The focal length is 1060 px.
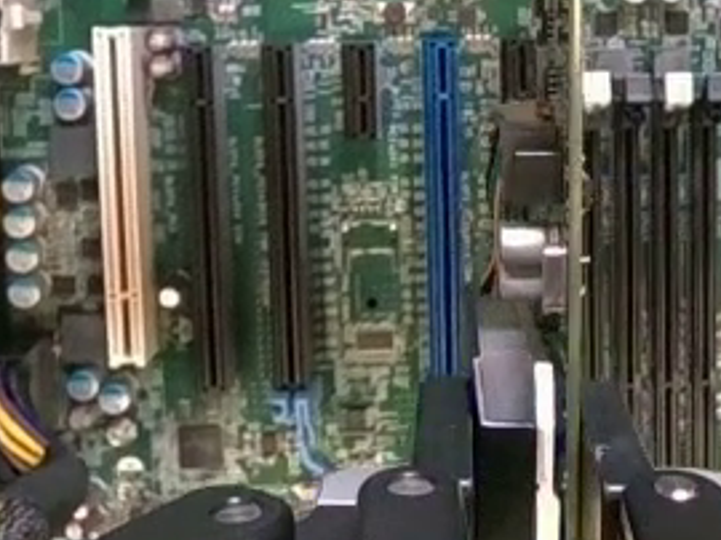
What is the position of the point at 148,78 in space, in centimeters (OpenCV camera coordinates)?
(-5.5, -5.0, 27.4)

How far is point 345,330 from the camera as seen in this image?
0.942ft

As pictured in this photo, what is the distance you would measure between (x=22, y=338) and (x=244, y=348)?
0.189 ft

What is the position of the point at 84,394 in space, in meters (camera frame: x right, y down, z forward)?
(-0.071, 0.031, 0.285)

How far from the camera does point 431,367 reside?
0.917 feet

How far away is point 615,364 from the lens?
0.284m

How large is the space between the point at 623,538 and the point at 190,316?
0.186 m

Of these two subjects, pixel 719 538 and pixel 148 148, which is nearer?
pixel 719 538

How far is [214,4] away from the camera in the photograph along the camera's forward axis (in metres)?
0.273

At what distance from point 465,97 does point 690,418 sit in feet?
0.349

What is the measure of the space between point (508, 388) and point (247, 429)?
0.533 ft

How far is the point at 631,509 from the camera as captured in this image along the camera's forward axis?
0.112m

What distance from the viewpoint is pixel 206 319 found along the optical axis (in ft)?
0.916

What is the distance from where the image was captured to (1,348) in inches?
10.91

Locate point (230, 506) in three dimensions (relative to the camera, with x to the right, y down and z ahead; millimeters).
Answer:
(-13, 23, 110)

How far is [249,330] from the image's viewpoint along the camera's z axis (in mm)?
286

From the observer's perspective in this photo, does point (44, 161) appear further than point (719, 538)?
Yes

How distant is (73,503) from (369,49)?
126 mm

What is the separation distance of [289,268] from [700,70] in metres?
0.120

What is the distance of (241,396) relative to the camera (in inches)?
11.45
